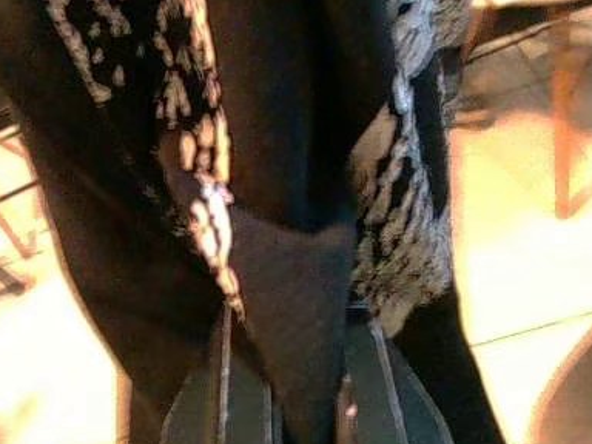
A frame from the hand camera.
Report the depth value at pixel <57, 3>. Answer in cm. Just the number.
8.3
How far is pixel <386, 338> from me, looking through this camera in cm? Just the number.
8.3
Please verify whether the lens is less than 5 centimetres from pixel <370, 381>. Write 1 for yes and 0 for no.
0
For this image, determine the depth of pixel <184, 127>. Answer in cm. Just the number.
8.4
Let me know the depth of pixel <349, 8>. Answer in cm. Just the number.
7.3
